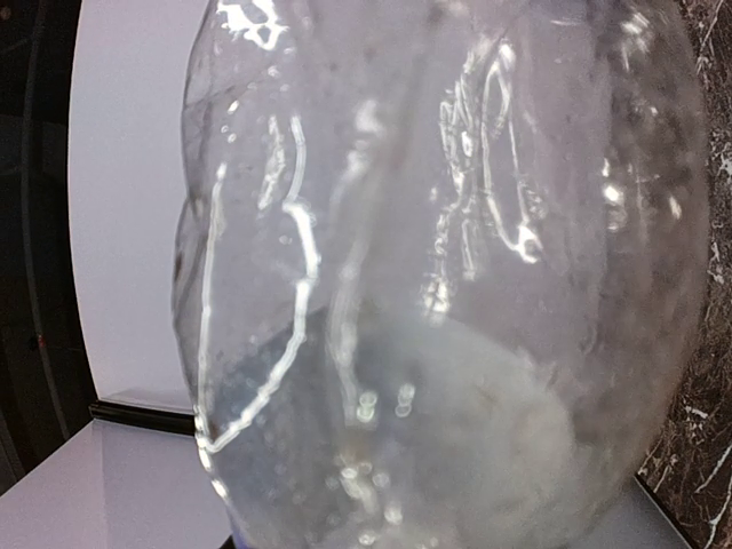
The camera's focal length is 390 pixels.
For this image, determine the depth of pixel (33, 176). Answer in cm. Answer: 174.4 centimeters
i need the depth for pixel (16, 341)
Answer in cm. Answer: 187.4 centimeters
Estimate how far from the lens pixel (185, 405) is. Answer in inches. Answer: 25.3 inches
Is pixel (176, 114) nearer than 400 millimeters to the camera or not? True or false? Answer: False
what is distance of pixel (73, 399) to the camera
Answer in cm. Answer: 218.2 centimeters
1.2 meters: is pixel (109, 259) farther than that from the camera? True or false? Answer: False
